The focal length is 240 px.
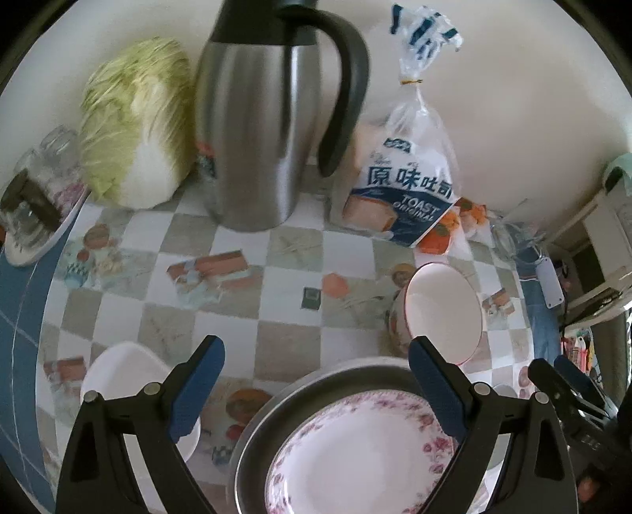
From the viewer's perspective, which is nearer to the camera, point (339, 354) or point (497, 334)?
point (339, 354)

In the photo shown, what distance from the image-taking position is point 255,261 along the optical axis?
0.268 m

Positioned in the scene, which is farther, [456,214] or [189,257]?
[456,214]

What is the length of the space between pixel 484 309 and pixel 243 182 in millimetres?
380

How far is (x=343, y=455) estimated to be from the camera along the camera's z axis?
0.175 meters

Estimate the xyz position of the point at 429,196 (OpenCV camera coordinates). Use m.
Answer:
(0.122, -0.080, 0.230)

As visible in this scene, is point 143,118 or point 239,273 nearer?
point 143,118

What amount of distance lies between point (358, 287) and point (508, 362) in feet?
0.969

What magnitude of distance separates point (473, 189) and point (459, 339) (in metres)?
0.337

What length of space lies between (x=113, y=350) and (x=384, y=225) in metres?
0.315

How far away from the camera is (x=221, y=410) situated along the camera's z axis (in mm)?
193

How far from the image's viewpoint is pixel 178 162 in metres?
0.221

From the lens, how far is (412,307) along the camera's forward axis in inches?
10.57

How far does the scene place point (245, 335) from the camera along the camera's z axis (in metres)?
0.231

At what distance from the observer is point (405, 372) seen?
0.622 ft

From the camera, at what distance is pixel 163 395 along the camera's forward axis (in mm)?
62

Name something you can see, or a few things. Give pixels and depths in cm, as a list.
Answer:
- flowered plate (355, 455): 17.7 cm
- metal pan (252, 435): 14.2 cm

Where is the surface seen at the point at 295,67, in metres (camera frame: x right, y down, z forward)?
(-0.015, -0.156, 0.137)
